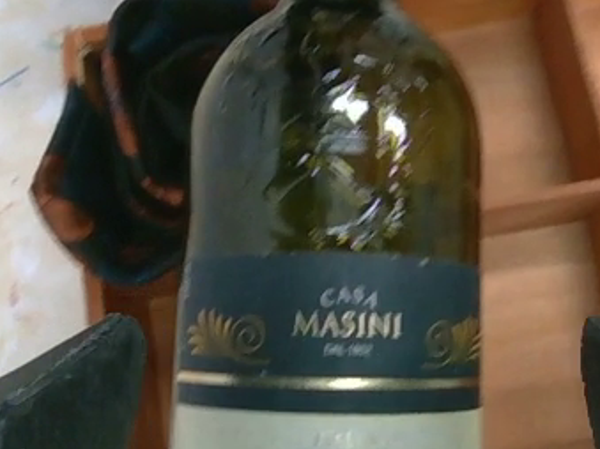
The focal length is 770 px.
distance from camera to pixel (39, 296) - 0.302 meters.
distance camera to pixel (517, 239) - 0.275 meters.
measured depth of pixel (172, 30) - 0.256 meters.
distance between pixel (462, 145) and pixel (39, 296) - 0.194 meters.
